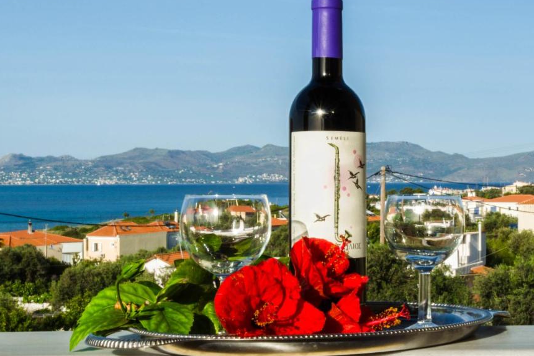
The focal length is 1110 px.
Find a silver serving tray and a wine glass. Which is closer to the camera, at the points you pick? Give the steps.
Silver serving tray: pixel (315, 343), depth ≈ 94.9 cm
Wine glass: pixel (424, 238), depth ≈ 108.9 cm
Depths: 94.9 < 108.9
Closer: silver serving tray
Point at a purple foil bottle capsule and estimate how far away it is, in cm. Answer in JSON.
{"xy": [326, 25], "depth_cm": 118.1}
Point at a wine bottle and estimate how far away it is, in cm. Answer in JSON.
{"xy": [329, 145], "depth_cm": 111.8}
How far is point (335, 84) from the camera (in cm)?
117.4
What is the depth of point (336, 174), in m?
1.115
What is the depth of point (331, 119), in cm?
113.4
